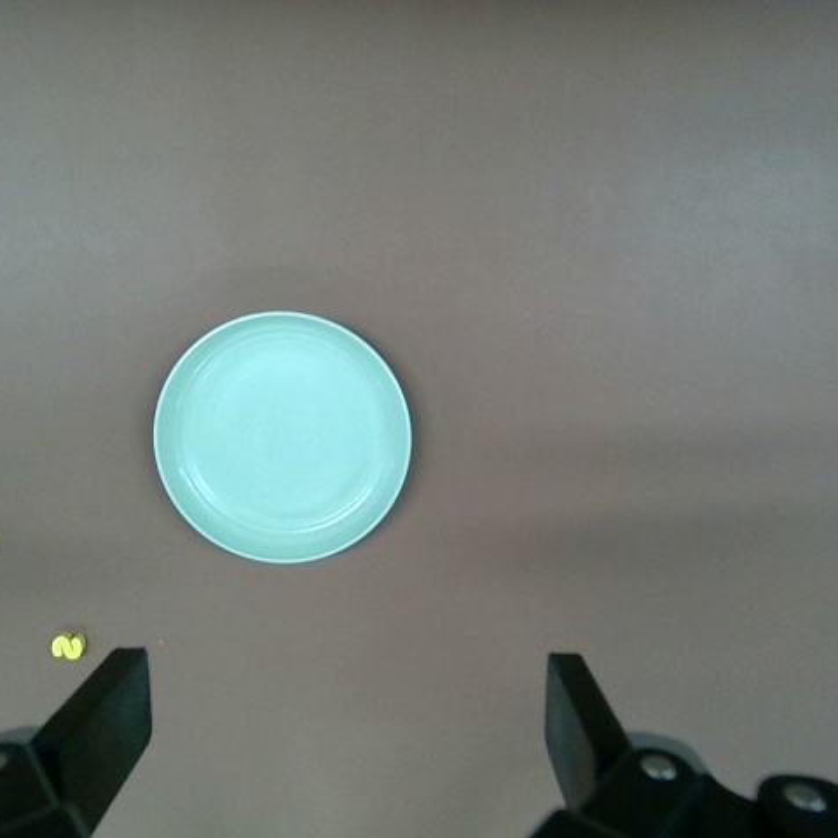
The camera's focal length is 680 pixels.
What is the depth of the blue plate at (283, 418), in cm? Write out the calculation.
Actual span ≈ 19.8 cm
Edges: (192, 346), (372, 527)
Apparent span = √((372 − 192)² + (527 − 346)²) = 255 px
Depth = focal length × actual span ÷ apparent span = 680 × 19.8 ÷ 255 = 52.8 cm
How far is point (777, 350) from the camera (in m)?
0.552
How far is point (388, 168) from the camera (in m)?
0.517
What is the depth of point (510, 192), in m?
0.523
